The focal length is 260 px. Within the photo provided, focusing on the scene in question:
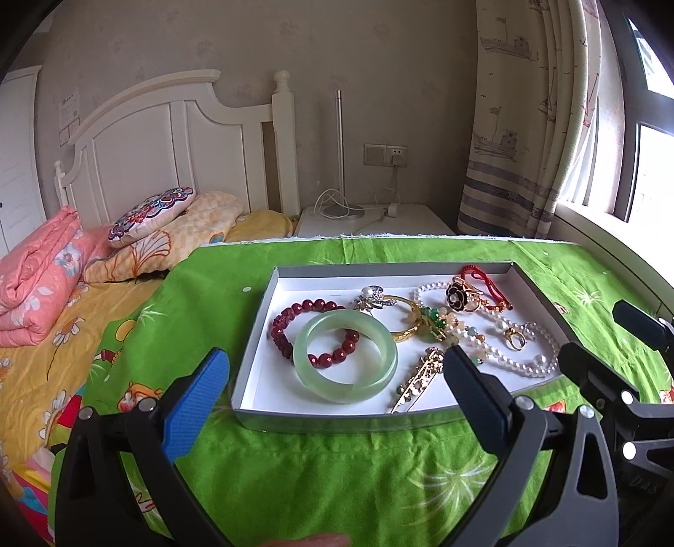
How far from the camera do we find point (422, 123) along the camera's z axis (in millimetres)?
850

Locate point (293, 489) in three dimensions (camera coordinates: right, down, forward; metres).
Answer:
(-0.025, 0.128, 0.116)

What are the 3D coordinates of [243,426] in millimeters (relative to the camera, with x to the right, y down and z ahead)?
(-65, 105, 152)

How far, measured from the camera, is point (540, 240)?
404mm

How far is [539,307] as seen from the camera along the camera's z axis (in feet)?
0.72

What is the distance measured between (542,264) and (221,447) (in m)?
0.48

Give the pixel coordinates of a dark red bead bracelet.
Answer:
(286, 320)

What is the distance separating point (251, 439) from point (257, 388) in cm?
4.3

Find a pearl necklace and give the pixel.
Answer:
[527,366]

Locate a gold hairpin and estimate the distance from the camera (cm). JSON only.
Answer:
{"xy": [416, 379], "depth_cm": 18.0}

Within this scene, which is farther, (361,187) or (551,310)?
(361,187)

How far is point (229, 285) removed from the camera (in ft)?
0.98

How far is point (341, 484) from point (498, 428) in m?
0.11

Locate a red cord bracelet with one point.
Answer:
(489,283)

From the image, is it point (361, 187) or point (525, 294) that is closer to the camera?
point (525, 294)

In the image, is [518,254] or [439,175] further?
[439,175]

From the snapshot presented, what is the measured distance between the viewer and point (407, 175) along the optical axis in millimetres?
968

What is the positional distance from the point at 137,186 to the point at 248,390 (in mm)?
1239

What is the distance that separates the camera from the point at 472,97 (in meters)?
0.76

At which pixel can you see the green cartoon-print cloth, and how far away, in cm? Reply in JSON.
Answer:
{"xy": [338, 471], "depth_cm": 12.7}

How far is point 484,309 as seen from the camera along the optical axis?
0.792 feet

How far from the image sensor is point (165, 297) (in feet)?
0.92

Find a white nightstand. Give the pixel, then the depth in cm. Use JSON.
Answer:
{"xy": [380, 221], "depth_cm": 86.0}
